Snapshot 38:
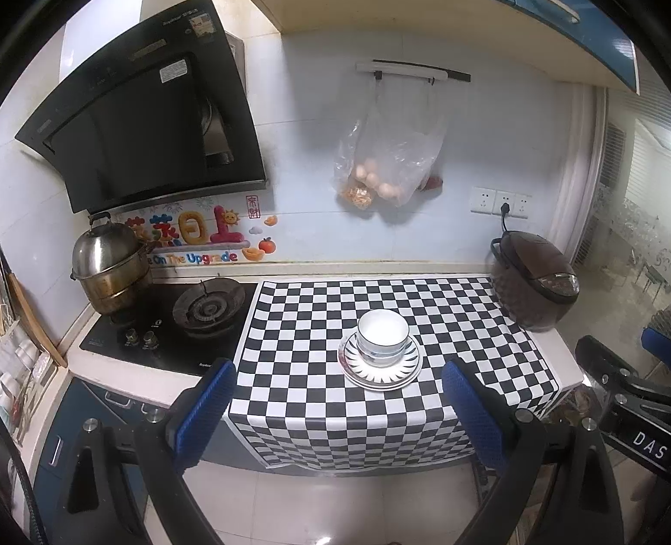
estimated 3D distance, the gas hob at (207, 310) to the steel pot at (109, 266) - 35.6 centimeters.
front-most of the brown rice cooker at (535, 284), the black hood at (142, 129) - The black hood.
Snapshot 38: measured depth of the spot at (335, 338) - 69.0 centimeters.
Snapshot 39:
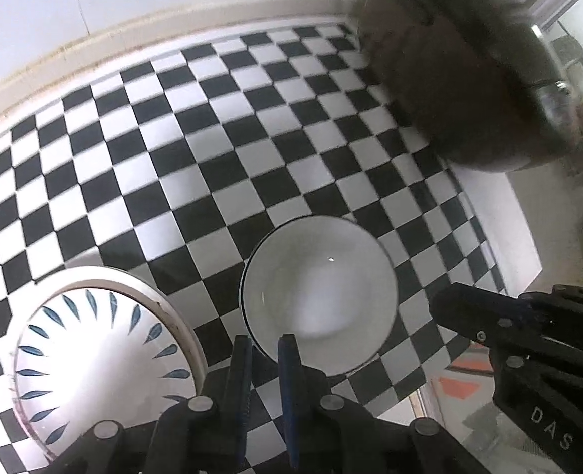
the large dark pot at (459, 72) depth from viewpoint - 25.0 centimeters.
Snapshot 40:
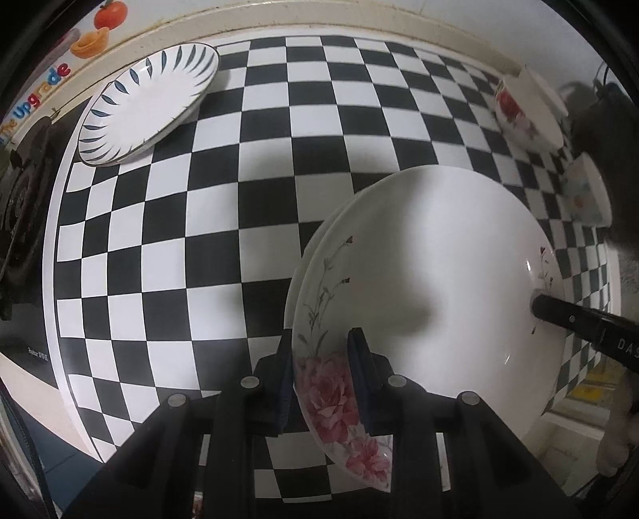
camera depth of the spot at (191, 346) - 15.6 centimeters.
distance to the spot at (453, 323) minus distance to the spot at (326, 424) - 4.9 centimeters.
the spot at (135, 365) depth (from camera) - 14.8 centimeters.
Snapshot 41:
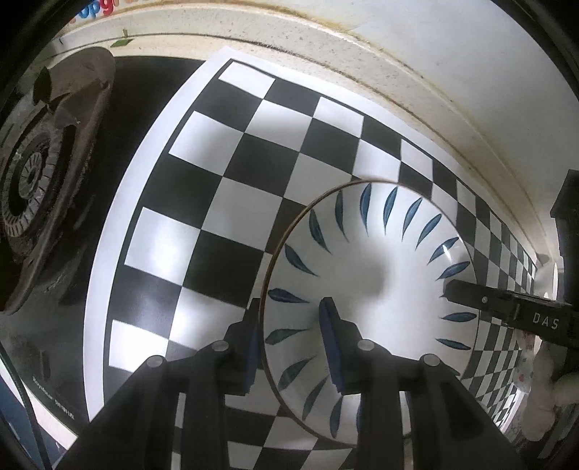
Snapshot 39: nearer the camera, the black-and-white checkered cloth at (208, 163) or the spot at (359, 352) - The spot at (359, 352).
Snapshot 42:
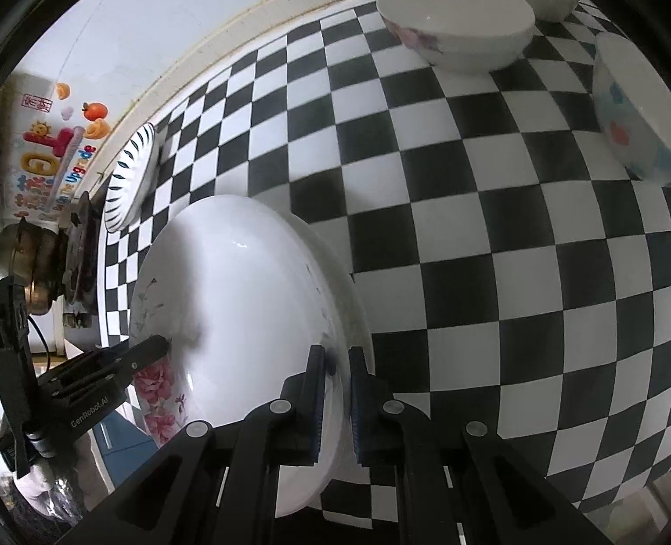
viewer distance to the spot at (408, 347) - 14.8 centimeters.
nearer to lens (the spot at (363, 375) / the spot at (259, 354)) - The spot at (363, 375).
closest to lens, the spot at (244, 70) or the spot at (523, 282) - The spot at (523, 282).
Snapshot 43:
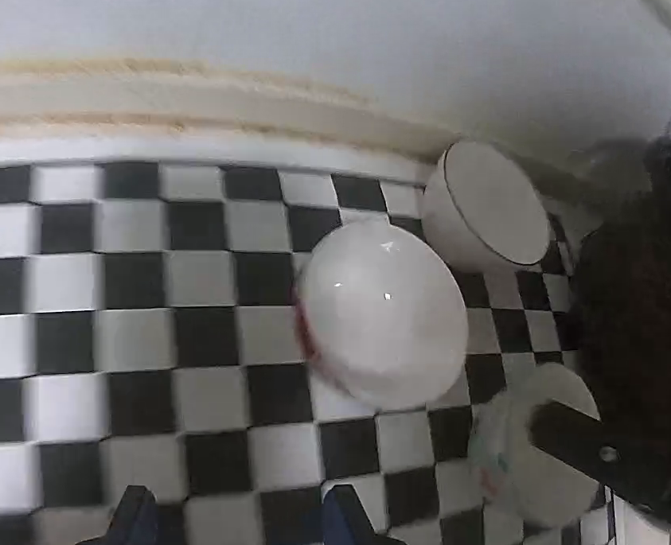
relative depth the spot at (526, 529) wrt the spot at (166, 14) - 8.1 centimeters.
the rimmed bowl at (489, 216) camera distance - 38.1 centimeters.
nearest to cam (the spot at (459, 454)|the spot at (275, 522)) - The spot at (275, 522).
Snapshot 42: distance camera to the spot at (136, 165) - 33.1 centimeters.
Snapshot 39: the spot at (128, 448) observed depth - 5.5 centimeters.
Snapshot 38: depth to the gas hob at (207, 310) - 75.2 centimeters.
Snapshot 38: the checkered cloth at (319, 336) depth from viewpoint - 69.7 centimeters.
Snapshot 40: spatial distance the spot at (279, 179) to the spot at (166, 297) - 12.5 centimeters.
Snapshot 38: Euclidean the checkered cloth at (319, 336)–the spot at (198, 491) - 106.7 centimeters.
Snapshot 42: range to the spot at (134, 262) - 29.5 centimeters.
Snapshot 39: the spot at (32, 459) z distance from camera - 17.8 centimeters.
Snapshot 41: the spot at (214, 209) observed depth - 13.5 centimeters.
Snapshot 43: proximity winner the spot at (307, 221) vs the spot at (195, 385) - The spot at (195, 385).
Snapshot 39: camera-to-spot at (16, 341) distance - 17.8 centimeters.
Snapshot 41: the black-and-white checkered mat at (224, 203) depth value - 13.7 centimeters.
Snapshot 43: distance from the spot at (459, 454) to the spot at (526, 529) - 9.9 centimeters.
